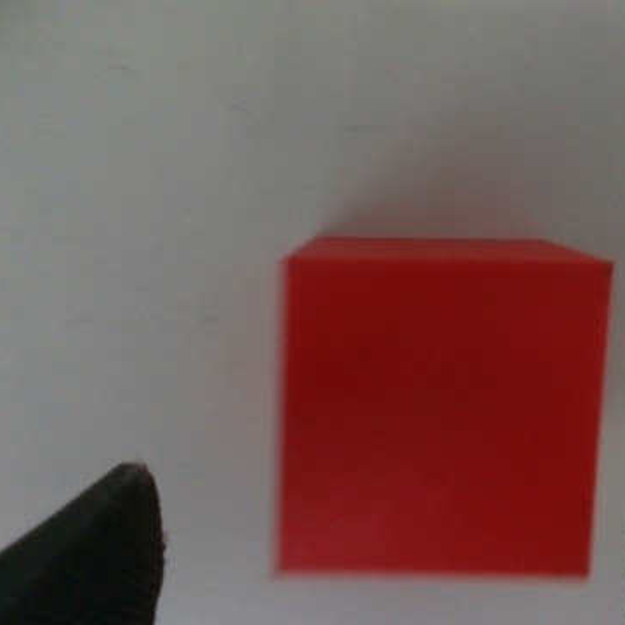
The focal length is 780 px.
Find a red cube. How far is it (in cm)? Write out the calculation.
Position in the image: (445, 330)
Opposite edges: (283, 403), (599, 411)
Size in the image = √((599 - 283)² + (411 - 403)²) = 316 px
Actual size ≈ 4.6 cm
Depth = focal length × actual size / size in the image = 780 × 4.6 / 316 = 11.4 cm
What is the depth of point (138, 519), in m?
0.11
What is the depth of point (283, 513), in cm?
11.8
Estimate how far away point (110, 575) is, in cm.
9.8
